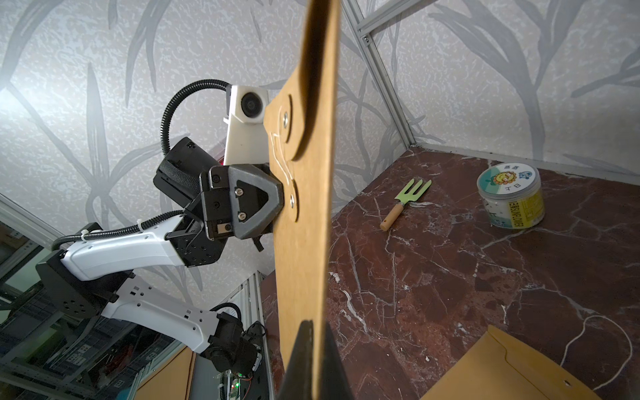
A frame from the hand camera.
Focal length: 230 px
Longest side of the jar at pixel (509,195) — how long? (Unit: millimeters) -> It's 112 millimeters long.
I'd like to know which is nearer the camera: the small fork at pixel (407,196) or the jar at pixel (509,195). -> The closer one is the jar.
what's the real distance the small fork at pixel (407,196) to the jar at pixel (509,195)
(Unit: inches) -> My estimate is 10.2 inches.
